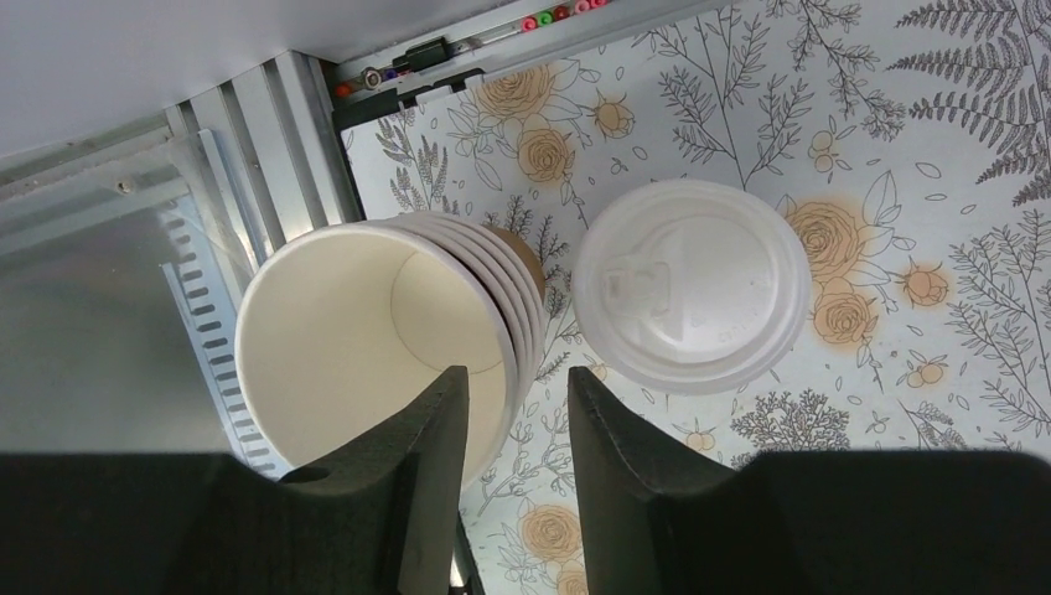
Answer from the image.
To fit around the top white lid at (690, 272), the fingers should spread 9.5 centimeters.
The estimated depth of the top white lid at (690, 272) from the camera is 22.7 centimeters.
